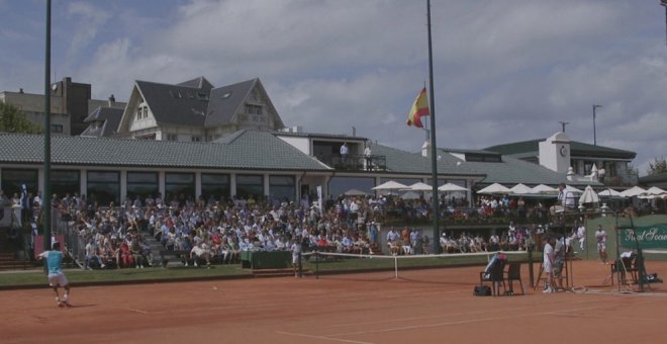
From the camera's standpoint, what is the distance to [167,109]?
7669 centimetres

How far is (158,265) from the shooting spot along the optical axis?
115ft

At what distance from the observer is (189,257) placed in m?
35.5

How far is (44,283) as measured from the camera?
85.9 feet

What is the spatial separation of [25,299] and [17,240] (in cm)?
1398

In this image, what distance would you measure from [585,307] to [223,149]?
3421cm

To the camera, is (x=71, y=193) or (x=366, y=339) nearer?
(x=366, y=339)

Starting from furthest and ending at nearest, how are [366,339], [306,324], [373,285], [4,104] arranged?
[4,104] > [373,285] > [306,324] > [366,339]

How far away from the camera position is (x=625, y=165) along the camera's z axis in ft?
255

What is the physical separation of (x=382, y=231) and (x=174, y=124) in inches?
1402

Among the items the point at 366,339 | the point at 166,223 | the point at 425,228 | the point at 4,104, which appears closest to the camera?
the point at 366,339

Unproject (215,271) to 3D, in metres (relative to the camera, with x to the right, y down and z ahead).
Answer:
(-4.55, 3.85, 32.03)

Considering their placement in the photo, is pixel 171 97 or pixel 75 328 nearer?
pixel 75 328

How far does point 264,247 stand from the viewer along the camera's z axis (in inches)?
1517

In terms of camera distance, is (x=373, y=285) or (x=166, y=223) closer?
(x=373, y=285)

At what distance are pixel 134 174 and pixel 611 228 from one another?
80.6ft

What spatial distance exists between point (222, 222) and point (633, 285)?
2156 centimetres

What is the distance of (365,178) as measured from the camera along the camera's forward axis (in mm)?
53531

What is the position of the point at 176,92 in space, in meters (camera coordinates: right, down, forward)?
(-14.94, -7.54, 78.75)

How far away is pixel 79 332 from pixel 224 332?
2745 millimetres

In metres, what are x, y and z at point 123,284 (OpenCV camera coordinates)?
(-7.02, 3.77, 27.72)

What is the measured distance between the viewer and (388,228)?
152 feet

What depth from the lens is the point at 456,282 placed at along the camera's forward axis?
27.8 metres
